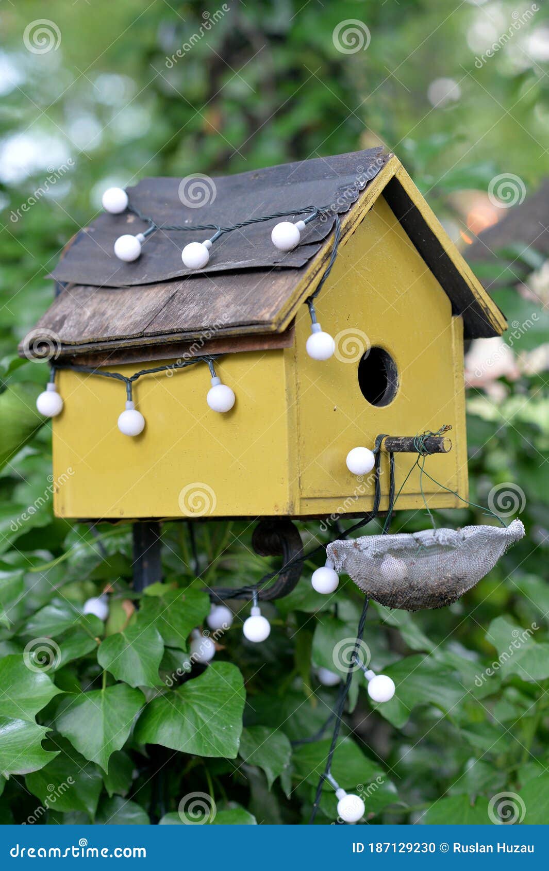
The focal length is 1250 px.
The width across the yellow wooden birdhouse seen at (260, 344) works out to 228 mm.
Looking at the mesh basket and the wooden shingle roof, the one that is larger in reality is the wooden shingle roof.
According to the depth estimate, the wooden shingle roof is 791 mm from the camera.
